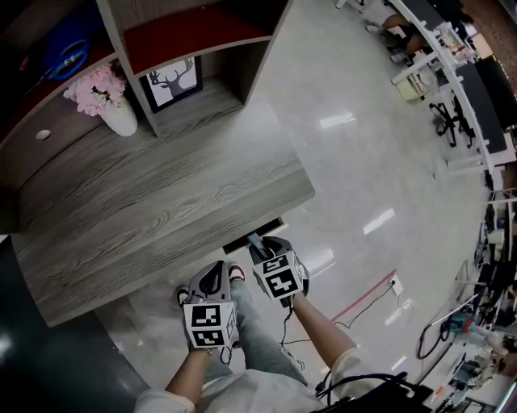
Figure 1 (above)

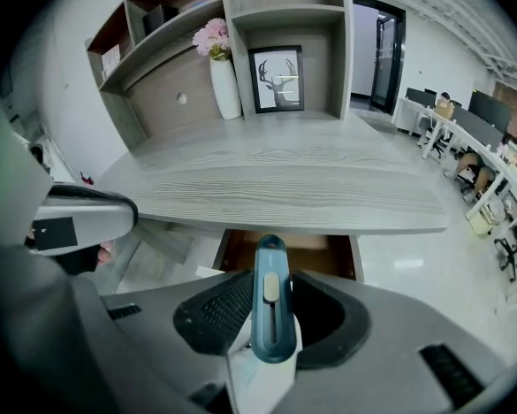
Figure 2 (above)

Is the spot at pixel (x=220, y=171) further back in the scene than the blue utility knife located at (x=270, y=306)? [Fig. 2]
yes
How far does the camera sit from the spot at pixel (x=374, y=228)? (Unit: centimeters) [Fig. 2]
about 8.5 cm
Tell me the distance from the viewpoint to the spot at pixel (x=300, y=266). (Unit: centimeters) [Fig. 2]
about 18.9 cm
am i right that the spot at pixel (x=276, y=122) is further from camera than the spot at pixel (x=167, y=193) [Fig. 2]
yes
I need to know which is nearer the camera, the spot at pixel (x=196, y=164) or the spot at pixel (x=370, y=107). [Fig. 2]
the spot at pixel (x=196, y=164)
